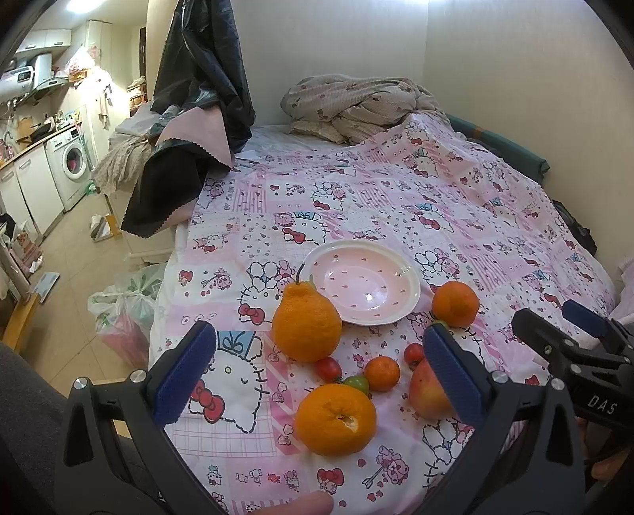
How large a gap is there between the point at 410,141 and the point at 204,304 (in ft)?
2.964

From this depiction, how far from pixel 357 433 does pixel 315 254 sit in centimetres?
30.7

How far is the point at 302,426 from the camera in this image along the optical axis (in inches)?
7.33

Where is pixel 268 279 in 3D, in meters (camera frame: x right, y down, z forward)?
(-0.083, 0.043, 0.393)

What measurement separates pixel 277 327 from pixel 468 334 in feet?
0.981

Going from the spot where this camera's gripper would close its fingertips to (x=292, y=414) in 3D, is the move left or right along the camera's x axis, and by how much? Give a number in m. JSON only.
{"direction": "left", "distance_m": 0.029}

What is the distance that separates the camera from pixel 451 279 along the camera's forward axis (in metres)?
0.429

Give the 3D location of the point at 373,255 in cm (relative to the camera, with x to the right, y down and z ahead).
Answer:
(10.5, 0.3, 45.6)

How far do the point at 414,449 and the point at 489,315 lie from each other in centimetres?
27.4

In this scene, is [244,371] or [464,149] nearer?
[244,371]

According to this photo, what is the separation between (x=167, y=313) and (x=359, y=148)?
3.087ft

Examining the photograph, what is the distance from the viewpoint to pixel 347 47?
124.7 centimetres

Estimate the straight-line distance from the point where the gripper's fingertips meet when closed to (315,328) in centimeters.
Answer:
13.5

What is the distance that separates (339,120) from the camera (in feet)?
3.489

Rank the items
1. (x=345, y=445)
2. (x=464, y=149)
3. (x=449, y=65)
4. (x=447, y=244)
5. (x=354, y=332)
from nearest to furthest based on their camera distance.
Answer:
1. (x=345, y=445)
2. (x=354, y=332)
3. (x=447, y=244)
4. (x=464, y=149)
5. (x=449, y=65)

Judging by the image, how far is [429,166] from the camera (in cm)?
80.6

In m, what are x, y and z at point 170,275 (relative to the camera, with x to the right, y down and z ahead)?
(-0.266, 0.039, 0.380)

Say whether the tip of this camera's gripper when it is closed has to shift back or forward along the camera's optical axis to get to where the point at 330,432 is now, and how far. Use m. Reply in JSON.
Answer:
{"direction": "forward", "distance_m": 0.043}

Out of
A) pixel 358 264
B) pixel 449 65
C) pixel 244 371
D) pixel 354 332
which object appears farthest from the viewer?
pixel 449 65

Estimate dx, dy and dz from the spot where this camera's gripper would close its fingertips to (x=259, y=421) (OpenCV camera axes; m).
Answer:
(-0.065, 0.151, 0.088)

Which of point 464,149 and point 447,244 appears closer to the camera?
point 447,244

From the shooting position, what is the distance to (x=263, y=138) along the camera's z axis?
1165mm

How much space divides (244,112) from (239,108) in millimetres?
27

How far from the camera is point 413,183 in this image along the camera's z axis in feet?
2.396

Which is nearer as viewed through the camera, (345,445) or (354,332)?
(345,445)

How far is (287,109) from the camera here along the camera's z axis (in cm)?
115.1

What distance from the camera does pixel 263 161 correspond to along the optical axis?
832 mm
